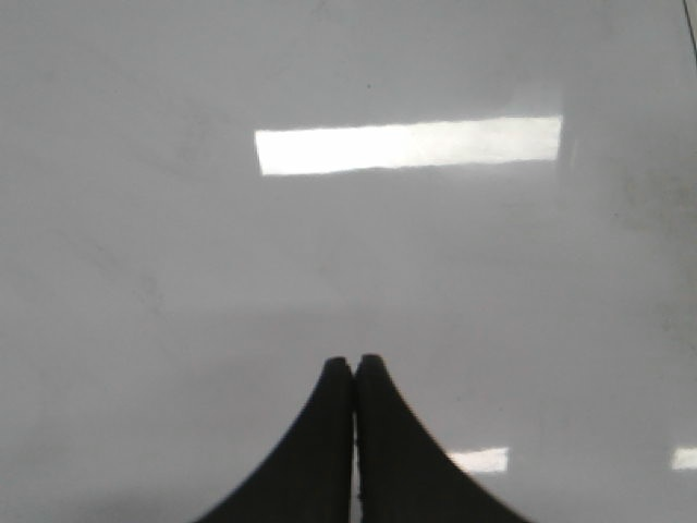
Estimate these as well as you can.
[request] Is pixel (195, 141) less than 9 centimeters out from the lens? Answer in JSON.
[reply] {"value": false}
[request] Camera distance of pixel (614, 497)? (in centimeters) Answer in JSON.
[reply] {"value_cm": 17.4}
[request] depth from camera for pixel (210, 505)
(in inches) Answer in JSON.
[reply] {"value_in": 7.0}
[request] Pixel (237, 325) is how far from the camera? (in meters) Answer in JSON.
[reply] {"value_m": 0.193}
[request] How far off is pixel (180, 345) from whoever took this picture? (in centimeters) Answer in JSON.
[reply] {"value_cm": 19.2}
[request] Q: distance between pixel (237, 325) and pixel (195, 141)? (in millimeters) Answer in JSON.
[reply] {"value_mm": 77}
